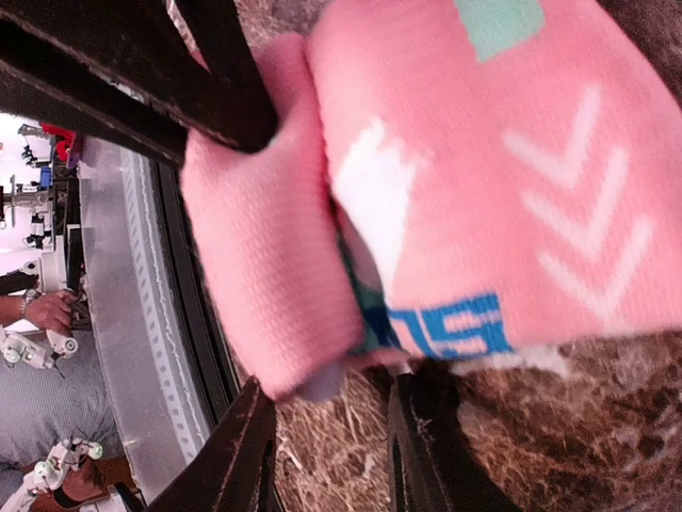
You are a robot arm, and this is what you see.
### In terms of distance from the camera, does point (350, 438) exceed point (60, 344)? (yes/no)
no

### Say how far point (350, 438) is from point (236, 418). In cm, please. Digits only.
6.6

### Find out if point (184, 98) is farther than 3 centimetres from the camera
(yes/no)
yes

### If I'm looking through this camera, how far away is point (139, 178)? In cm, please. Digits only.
24.8

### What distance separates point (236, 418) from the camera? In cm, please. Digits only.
5.9

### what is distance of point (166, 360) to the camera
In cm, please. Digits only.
22.8

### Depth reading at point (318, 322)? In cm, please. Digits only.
6.9

